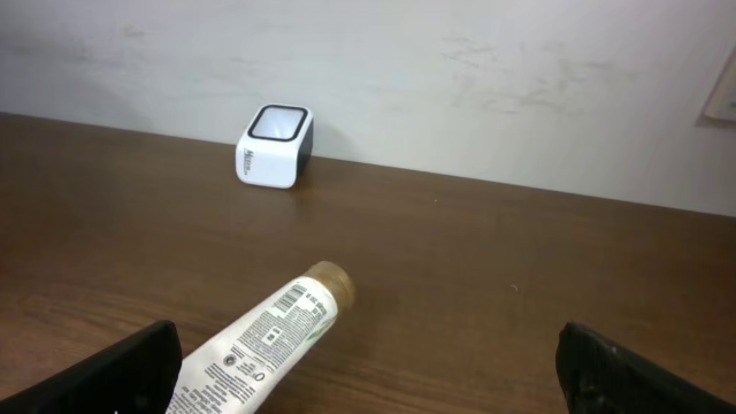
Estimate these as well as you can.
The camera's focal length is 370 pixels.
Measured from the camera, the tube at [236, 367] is 239 mm away.
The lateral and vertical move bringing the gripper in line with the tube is 83 mm to the left and 123 mm down.
